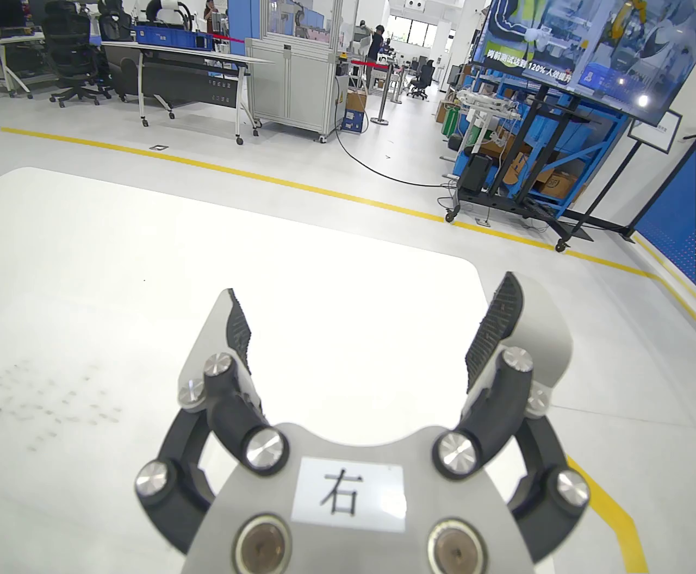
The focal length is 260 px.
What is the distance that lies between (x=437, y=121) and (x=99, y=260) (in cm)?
612.2

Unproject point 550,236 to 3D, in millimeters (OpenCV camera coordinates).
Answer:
(1685, -288, 2215)

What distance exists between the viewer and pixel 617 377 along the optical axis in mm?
1224

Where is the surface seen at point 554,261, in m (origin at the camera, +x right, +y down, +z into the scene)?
(1.497, -0.067, 1.928)

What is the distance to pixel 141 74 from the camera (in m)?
2.45

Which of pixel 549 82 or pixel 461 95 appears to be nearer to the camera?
pixel 549 82

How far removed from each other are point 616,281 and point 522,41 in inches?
70.84

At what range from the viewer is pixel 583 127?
2.13 m

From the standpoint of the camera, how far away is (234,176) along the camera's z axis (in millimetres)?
2068

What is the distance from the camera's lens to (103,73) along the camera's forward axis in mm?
2904

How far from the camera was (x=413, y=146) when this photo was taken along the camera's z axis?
353.3 cm

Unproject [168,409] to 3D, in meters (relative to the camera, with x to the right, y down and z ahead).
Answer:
(-0.186, 0.139, 0.244)

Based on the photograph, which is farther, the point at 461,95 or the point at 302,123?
the point at 302,123

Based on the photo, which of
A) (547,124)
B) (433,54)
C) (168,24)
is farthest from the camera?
(433,54)

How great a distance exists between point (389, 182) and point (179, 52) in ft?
7.42

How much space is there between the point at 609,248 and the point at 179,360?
319.3 cm

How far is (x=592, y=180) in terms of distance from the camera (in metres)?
2.36

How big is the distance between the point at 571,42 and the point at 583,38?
0.07 meters

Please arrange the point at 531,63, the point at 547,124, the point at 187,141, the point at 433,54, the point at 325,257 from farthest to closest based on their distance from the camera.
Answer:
the point at 433,54
the point at 187,141
the point at 547,124
the point at 531,63
the point at 325,257

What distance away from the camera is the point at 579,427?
101.2 centimetres

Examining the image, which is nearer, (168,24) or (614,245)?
(614,245)

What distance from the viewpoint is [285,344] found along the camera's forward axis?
32.1 cm

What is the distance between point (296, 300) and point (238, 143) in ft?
9.07
